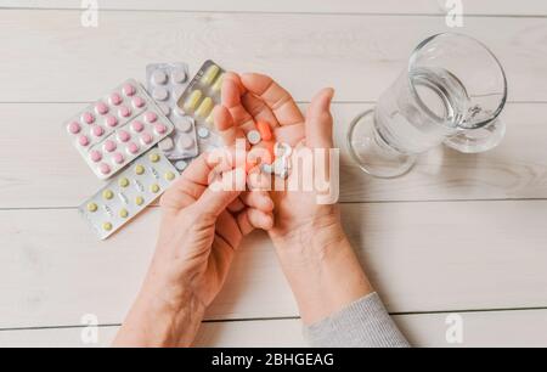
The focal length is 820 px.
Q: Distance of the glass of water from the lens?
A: 663 millimeters
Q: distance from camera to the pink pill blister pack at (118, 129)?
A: 699 millimeters
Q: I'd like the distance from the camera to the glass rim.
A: 645 millimeters
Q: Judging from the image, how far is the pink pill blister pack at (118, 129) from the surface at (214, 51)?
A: 107 millimeters
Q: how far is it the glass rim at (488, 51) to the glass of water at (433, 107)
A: 60 millimeters
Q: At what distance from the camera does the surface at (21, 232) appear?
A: 676 millimeters
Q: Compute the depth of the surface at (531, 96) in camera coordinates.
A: 731 millimeters
